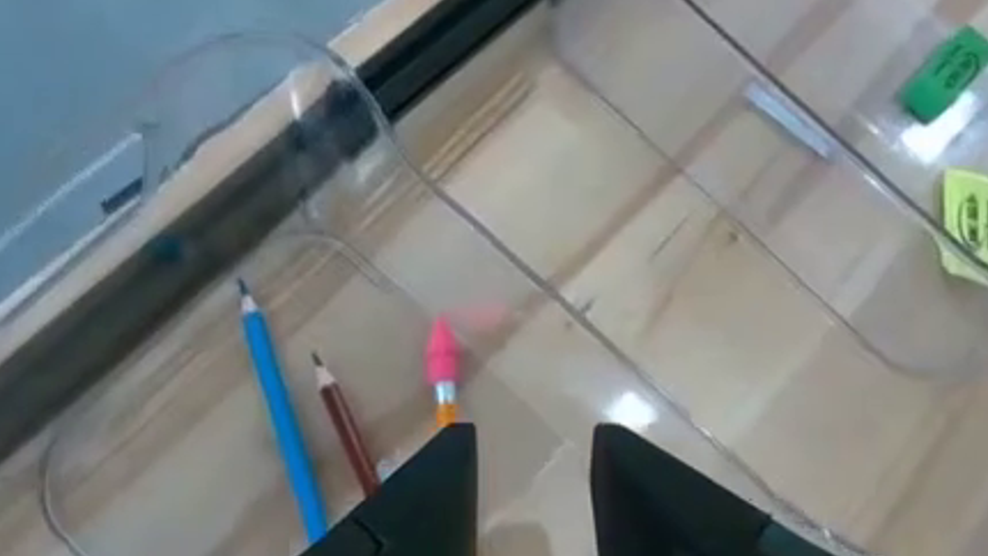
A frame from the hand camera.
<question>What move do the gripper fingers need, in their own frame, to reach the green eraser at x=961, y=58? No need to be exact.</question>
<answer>The fingertips need to go 205 mm right, 58 mm up and 256 mm forward.</answer>
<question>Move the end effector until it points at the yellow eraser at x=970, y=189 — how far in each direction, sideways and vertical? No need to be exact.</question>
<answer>Approximately 204 mm right and 4 mm up.</answer>
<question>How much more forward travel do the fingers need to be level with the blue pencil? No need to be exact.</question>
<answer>About 160 mm along the axis.</answer>
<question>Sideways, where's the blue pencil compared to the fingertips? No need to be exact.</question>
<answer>Estimate: 92 mm left.</answer>
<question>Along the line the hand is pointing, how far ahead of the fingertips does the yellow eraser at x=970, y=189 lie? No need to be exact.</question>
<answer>229 mm ahead.</answer>
